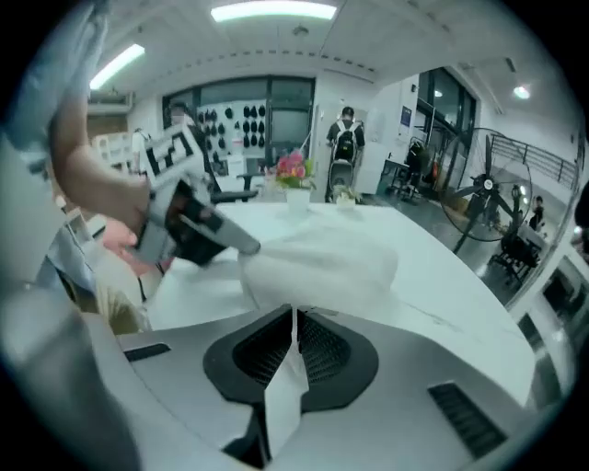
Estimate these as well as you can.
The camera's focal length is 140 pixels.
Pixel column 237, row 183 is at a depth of 2.6 metres.
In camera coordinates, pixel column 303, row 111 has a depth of 2.3 metres.
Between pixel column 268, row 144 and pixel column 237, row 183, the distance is 1.1 metres.
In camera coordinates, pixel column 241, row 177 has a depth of 1.1 metres.
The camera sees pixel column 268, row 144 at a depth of 2.7 metres.
